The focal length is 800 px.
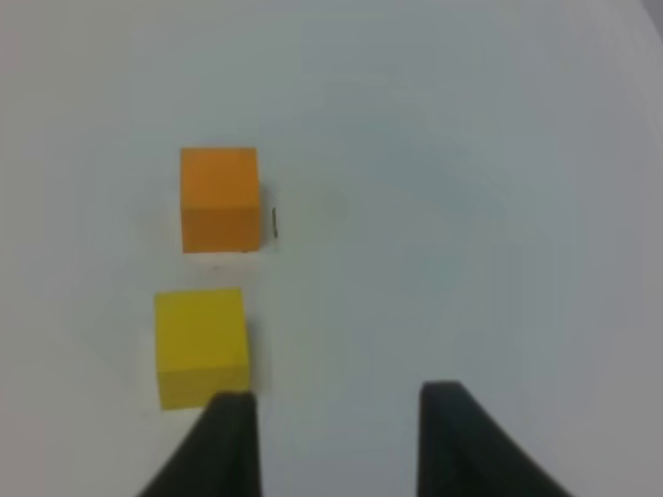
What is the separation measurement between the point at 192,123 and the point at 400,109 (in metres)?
0.129

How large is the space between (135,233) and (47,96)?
0.116 meters

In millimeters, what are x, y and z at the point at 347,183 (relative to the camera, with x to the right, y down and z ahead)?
(9, -37, 459)

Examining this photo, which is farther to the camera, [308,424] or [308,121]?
[308,121]

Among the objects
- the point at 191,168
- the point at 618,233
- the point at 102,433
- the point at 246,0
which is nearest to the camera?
the point at 102,433

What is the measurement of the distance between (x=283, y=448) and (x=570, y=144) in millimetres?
265

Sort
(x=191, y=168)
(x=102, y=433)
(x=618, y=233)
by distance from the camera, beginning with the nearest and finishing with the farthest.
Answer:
(x=102, y=433) < (x=191, y=168) < (x=618, y=233)

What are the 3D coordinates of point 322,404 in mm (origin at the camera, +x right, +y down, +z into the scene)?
(-4, 72, 374)

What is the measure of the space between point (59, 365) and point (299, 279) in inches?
4.90

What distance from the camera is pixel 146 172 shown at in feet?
1.461

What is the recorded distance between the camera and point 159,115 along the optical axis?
1.551 ft

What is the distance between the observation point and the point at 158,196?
43.6 centimetres

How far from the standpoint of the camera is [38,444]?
1.139 ft

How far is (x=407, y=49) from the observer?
538 millimetres

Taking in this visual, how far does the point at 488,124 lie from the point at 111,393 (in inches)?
10.97

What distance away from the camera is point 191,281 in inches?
16.01

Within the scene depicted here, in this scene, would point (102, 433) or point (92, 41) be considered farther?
point (92, 41)

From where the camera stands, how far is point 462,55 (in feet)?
1.771

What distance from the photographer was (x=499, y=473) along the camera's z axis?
0.091 metres

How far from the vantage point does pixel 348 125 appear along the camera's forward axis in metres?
0.488

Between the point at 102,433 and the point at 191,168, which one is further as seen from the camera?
the point at 191,168

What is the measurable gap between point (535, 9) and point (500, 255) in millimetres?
229

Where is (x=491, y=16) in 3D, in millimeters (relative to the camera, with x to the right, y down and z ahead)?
(112, -163, 569)
